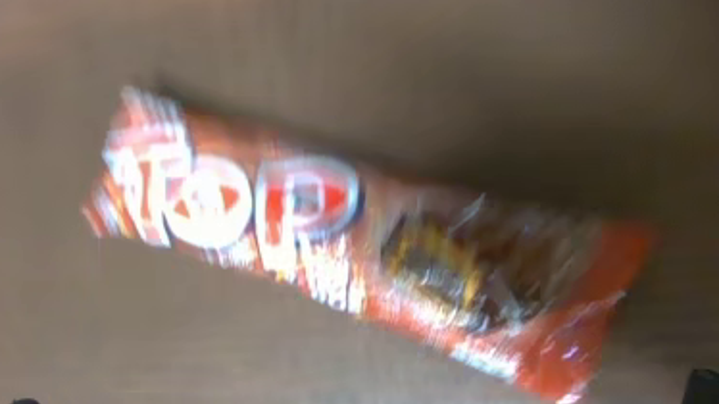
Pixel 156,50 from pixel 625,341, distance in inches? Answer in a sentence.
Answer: My estimate is 7.7 inches.
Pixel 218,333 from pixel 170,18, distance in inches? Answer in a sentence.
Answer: My estimate is 4.9 inches.
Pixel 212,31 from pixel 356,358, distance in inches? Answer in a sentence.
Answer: My estimate is 5.3 inches.
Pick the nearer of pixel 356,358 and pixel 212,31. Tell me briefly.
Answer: Pixel 356,358, it seems.
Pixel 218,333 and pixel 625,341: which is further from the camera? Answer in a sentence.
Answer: I'd go with pixel 218,333.
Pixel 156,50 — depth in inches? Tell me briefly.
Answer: Somewhere near 9.6 inches.
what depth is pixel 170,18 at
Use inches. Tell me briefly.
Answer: Maybe 9.6 inches.
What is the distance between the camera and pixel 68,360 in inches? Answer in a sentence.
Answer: The depth is 9.0 inches.
